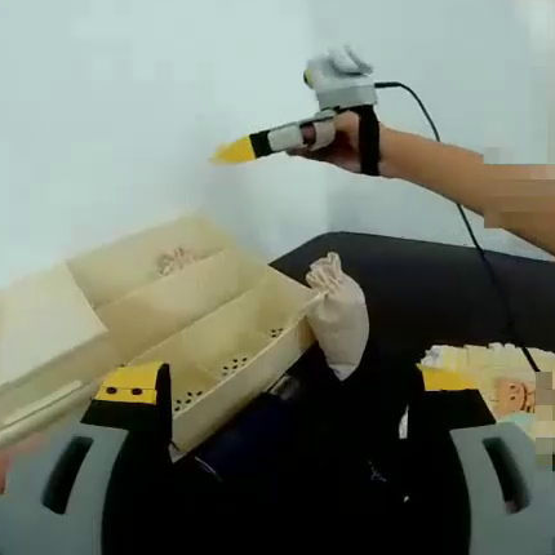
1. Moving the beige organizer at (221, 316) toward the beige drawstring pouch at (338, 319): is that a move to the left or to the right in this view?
Right.
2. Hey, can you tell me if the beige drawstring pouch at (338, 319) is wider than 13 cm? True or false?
False.
